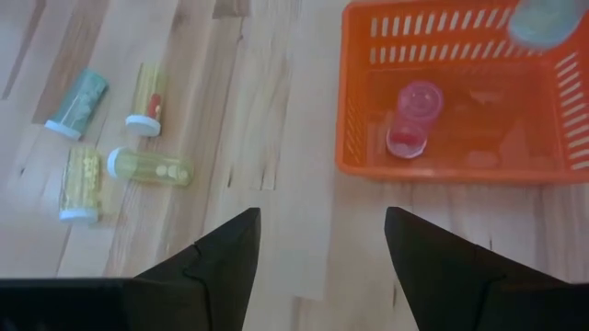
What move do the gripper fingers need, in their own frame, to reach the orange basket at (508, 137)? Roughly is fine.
The move is 0.13 m to the right, 0.00 m up and 0.10 m forward.
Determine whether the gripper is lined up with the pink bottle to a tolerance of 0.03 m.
no
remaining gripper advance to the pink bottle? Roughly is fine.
Roughly 0.06 m ahead of the tips.
